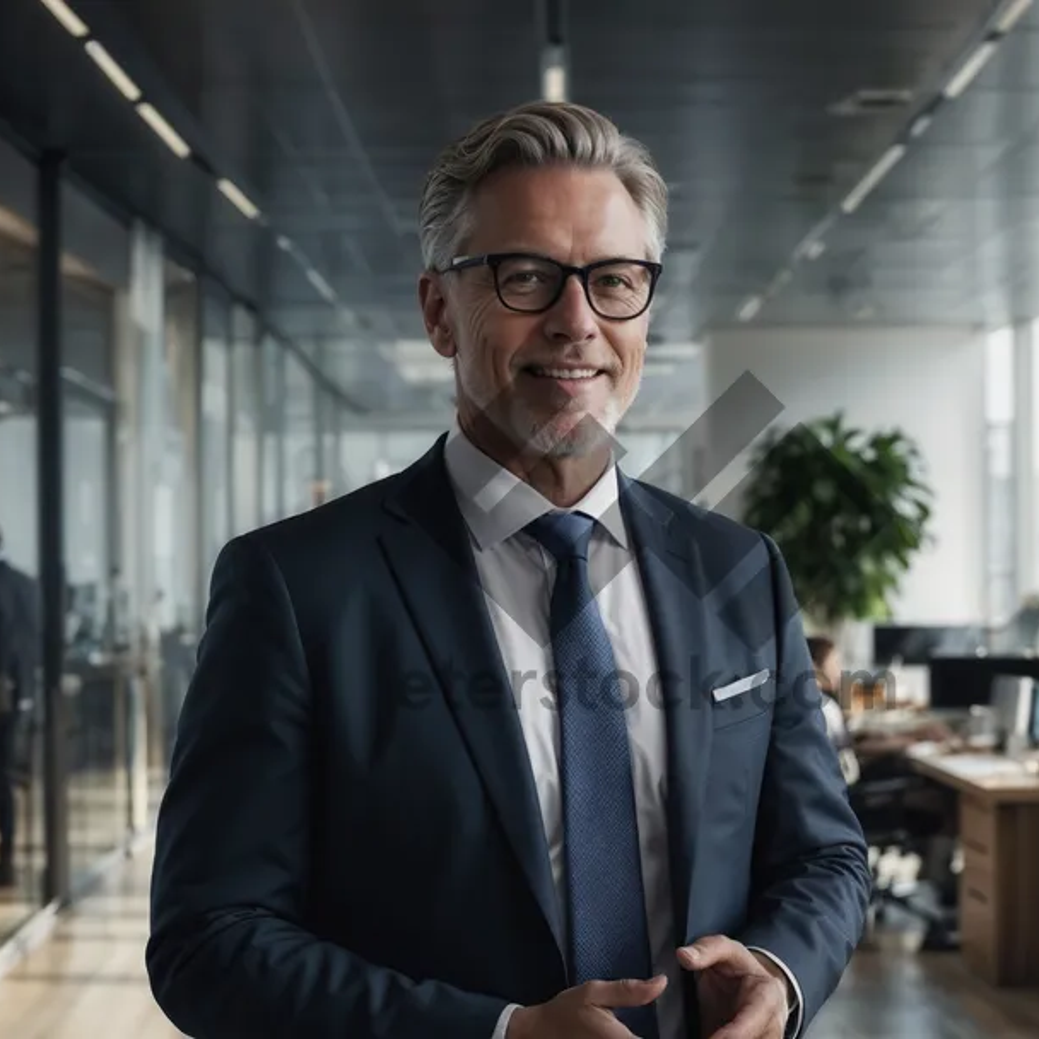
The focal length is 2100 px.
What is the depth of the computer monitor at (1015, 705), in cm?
943.8
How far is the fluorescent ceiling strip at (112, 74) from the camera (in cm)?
787.1
